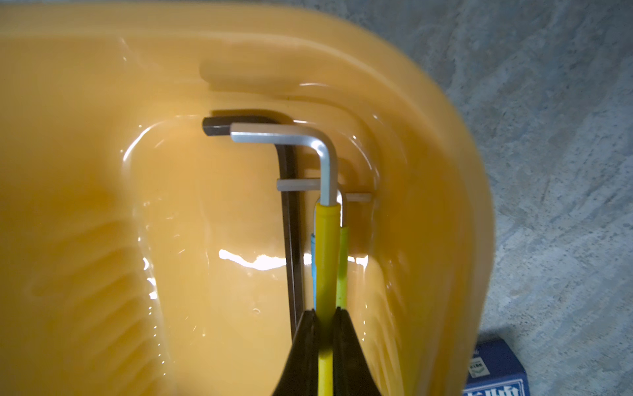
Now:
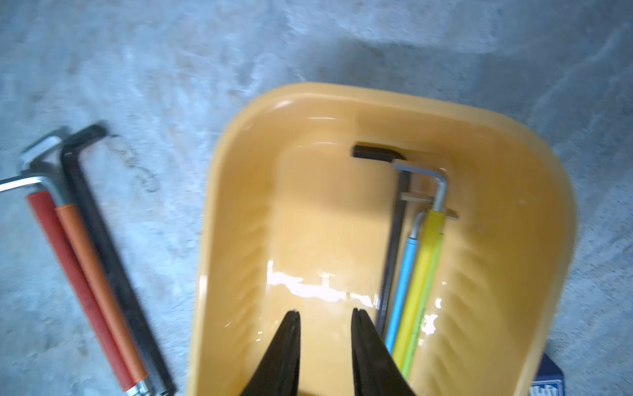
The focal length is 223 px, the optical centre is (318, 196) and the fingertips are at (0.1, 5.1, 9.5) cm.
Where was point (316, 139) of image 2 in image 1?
[160, 117]
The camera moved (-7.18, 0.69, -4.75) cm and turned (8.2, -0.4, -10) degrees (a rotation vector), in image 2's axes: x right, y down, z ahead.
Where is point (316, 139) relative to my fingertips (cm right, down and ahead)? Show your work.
In image 1: (160, 117)
Lens distortion: small
Corrected for the turn = (160, 117) rotated by (-8.2, 0.4, 10) degrees = (182, 127)
Shift in x = 182 - 316 = -134 px
Pixels from centre = 182 - 318 = -136 px
Depth = (focal length × move right - pixels from centre × move ahead) / shift = (223 × (-7.18) - (-136) × (-4.75)) / (-134) = (-1601.14 - 646) / (-134) = -2247.14 / (-134) = 16.8 cm
Right of the camera ≈ -0.1 cm
Down from the camera ≈ -4.0 cm
Offset = (right, down, depth) - fingertips = (-0.1, -4.0, 16.8) - (0.1, 5.1, 9.5) = (-0.2, -9.1, 7.3) cm
Would the fingertips close on that exact spot? no
